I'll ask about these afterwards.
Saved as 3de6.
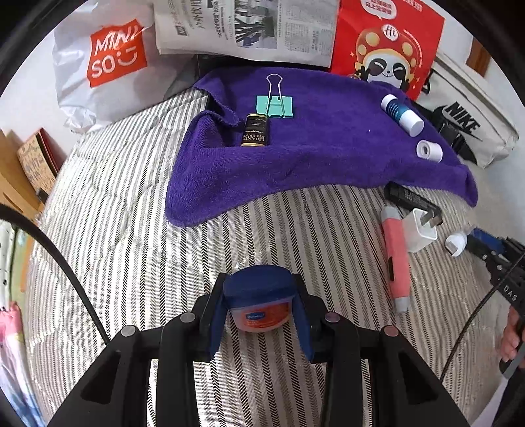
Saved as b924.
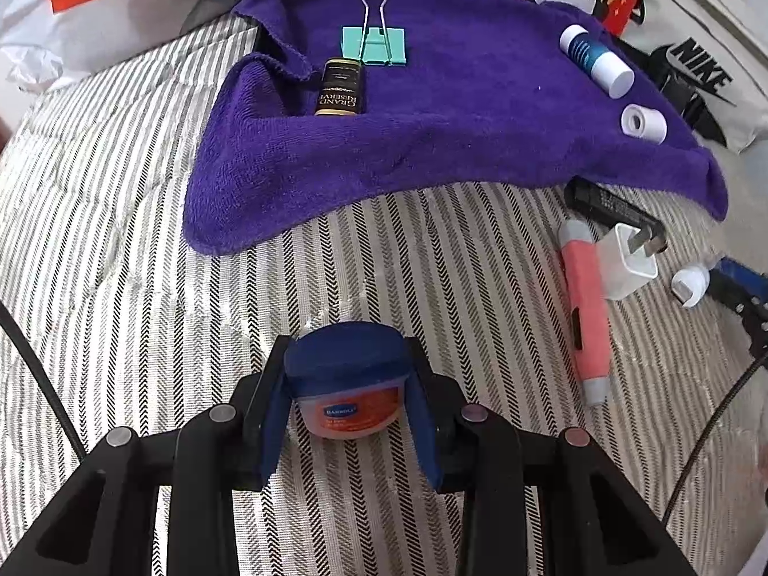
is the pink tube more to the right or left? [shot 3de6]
Right.
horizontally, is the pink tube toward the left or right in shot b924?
Right.
